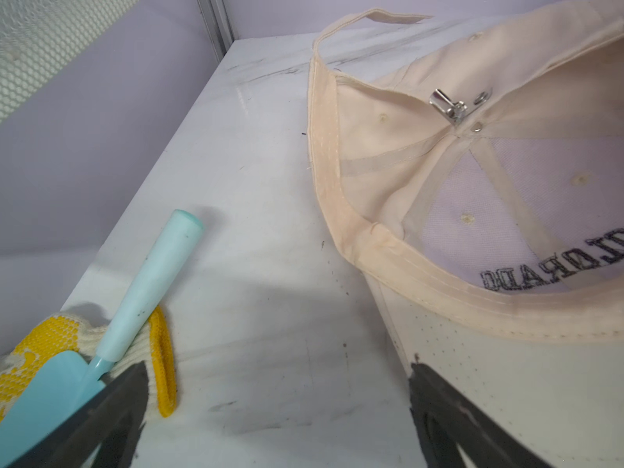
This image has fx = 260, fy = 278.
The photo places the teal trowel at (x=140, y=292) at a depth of 15.7 cm.
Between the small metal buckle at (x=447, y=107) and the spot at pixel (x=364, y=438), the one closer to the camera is the spot at pixel (x=364, y=438).
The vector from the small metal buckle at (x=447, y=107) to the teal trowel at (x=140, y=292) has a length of 21.9 cm.
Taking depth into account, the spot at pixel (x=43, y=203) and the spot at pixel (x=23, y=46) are 11.4 cm apart.
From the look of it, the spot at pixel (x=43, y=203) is 20.2 cm from the camera.
